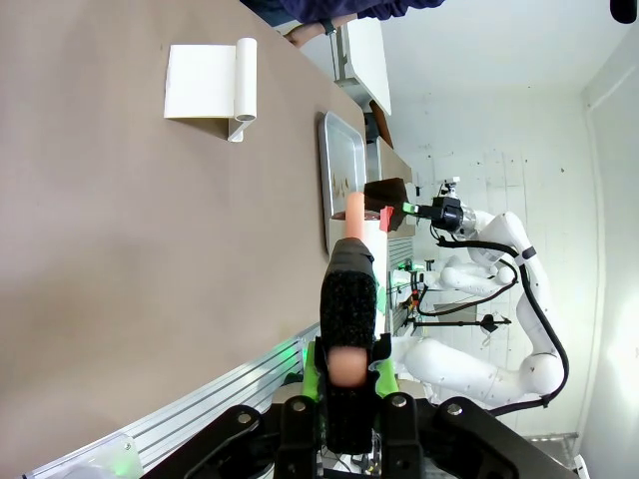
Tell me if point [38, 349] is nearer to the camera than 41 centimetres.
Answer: Yes
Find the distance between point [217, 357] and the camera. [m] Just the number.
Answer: 0.460
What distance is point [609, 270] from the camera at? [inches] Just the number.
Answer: 105.9
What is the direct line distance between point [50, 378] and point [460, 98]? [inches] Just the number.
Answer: 154.1
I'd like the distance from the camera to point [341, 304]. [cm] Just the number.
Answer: 11.5
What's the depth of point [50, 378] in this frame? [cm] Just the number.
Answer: 23.9
